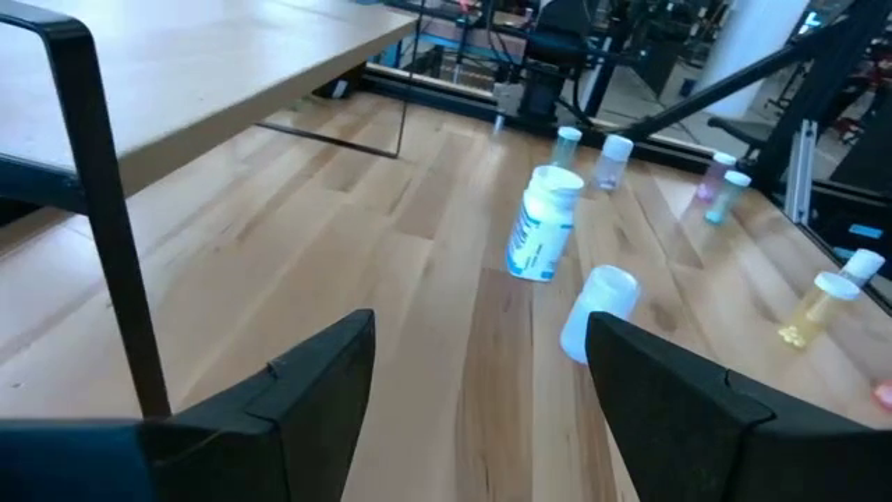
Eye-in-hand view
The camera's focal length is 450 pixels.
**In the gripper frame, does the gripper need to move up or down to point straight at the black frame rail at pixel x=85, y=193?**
up

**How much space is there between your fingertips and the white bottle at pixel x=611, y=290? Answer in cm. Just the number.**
19

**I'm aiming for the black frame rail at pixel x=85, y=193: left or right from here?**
left

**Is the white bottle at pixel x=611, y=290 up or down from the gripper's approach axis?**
down

